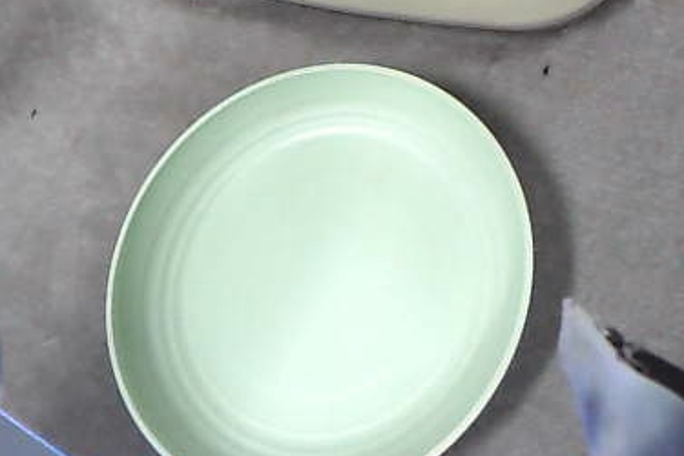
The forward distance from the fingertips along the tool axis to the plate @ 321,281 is 9 in.
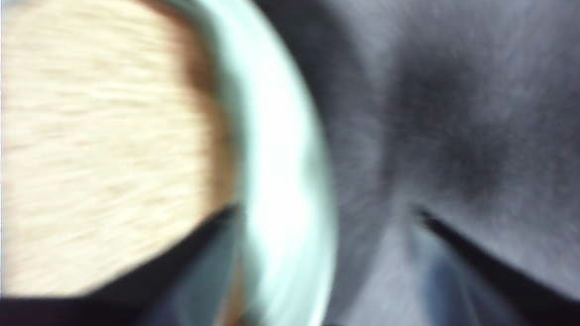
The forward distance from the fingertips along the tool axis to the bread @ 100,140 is 2 in.
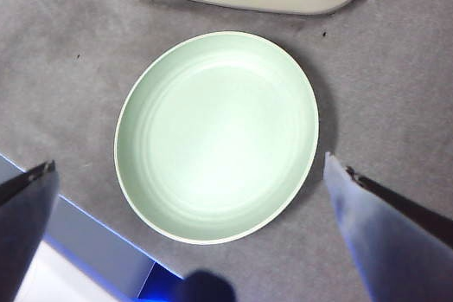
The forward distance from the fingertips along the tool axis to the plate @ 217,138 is 9 in.
